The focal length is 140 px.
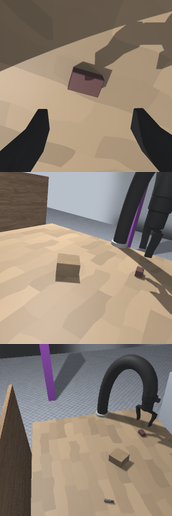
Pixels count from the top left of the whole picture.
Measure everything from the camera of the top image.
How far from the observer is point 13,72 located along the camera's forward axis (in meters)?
0.20

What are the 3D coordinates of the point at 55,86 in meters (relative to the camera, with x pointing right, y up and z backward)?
(-0.047, 0.000, -0.213)

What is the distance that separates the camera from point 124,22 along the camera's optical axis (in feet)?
0.60

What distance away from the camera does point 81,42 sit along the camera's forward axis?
18.9 centimetres

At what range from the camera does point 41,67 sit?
0.20 m

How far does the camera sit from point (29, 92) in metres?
0.21

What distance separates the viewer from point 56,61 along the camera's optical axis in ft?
0.65

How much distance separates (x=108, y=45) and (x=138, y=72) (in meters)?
0.06

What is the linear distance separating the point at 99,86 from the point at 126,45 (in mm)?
67

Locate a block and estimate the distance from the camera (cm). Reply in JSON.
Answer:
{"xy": [85, 82], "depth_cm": 18.7}

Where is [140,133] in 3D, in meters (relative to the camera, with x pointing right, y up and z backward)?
(0.042, -0.037, -0.113)

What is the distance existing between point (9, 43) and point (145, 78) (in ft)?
0.65

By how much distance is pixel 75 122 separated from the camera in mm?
241

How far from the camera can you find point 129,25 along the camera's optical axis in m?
0.18
